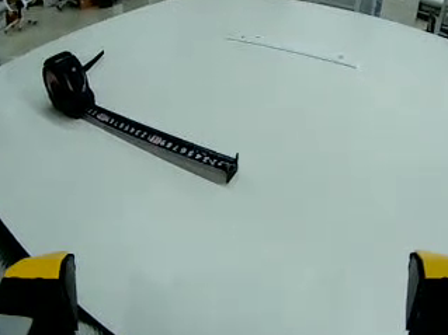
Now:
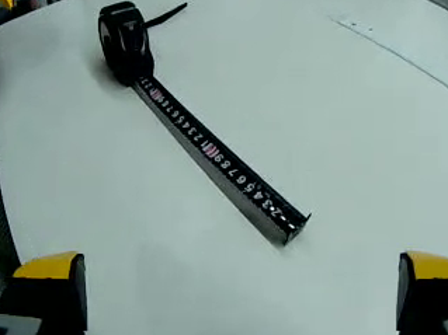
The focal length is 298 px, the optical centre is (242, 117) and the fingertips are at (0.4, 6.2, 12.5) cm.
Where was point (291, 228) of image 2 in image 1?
[229, 170]
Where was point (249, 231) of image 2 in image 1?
[199, 182]
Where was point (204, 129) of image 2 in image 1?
[146, 128]
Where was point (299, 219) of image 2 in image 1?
[231, 161]
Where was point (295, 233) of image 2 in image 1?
[233, 172]
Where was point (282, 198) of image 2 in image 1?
[215, 152]
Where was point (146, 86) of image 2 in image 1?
[93, 113]
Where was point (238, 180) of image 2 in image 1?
[181, 151]
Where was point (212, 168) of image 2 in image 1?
[162, 151]
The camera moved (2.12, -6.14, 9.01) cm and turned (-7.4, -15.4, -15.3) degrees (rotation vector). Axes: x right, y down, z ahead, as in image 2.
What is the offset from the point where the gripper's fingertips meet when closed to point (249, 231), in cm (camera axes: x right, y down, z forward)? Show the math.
In image 1: (199, 182)
Lens distortion: small
Without the rotation = (199, 182) rotated by (7.4, 15.4, 15.3) degrees = (269, 140)
Shift in y = 140 - 231 = -91 px
Pixels from centre = 140 - 117 = 23 px
Depth = (focal length * move down - pixels from centre * move ahead) / shift = (298 * (-6.14) - 23 * 9.01) / (-91) = (-1829.72 - 207.23) / (-91) = -2036.95 / (-91) = 22.4 cm
Right of the camera ~ 0.5 cm
Down from the camera ~ 9.1 cm
Offset = (right, down, depth) - fingertips = (0.5, 9.1, 22.4) - (0.4, 6.2, 12.5) = (0.1, 2.9, 9.9) cm
Between the fingers? no
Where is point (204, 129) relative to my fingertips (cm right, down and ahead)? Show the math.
In image 1: (146, 128)
Lens distortion: small
Without the rotation = (146, 128) rotated by (7.4, 15.4, 15.3) degrees = (234, 76)
Shift in y = 76 - 129 = -53 px
Pixels from centre = 76 - 117 = -41 px
Depth = (focal length * move down - pixels from centre * move ahead) / shift = (298 * (-6.14) - (-41) * 9.01) / (-53) = (-1829.72 - (-369.41)) / (-53) = -1460.31 / (-53) = 27.6 cm
Right of the camera = (x - centre x) * depth / focal length = (204 - 242) * 27.6 / 298 = -3.5 cm
Down from the camera = (y - centre y) * depth / focal length = (129 - 117) * 27.6 / 298 = 1.1 cm
Offset = (right, down, depth) - fingertips = (-3.5, 1.1, 27.6) - (0.4, 6.2, 12.5) = (-3.9, -5.1, 15.1) cm
Between the fingers? no
